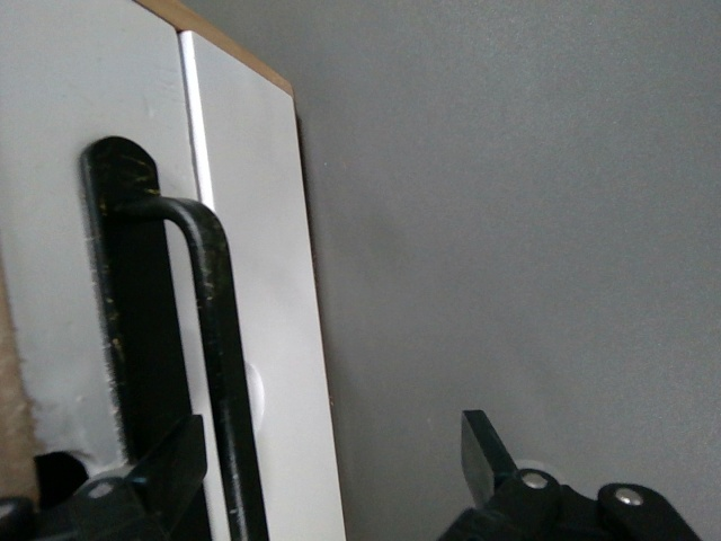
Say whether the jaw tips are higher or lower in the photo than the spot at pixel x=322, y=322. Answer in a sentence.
The jaw tips are lower in the photo.
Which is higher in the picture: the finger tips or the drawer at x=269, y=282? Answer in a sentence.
The drawer at x=269, y=282 is higher in the picture.
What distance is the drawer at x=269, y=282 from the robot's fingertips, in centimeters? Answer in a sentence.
The drawer at x=269, y=282 sits 9.5 cm from the gripper's fingertips.
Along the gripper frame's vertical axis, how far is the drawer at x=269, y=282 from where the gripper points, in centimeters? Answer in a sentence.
In the gripper's own frame, the vertical correction needed to align with the drawer at x=269, y=282 is 5.3 cm up.
